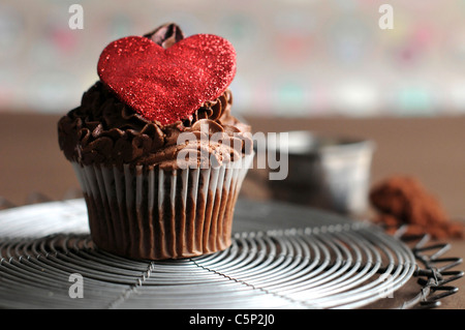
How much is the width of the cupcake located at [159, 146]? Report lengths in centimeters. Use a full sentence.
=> The true width of the cupcake located at [159, 146] is 7.5 cm.
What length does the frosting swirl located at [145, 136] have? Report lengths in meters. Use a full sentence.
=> The overall length of the frosting swirl located at [145, 136] works out to 0.072 m.
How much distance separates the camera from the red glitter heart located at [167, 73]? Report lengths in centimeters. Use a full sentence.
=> Measured from the camera, the red glitter heart located at [167, 73] is 33.4 cm away.
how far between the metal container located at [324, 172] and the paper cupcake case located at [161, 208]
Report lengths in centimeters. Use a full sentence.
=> Measured in 3D, the distance from the metal container located at [324, 172] to the paper cupcake case located at [161, 208] is 13.8 cm.
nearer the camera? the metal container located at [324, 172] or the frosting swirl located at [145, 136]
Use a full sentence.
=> Weighing the metal container located at [324, 172] against the frosting swirl located at [145, 136] for camera distance, the nearer is the frosting swirl.
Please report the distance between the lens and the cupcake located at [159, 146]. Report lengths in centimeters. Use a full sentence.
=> From the lens, the cupcake located at [159, 146] is about 31.9 cm away.
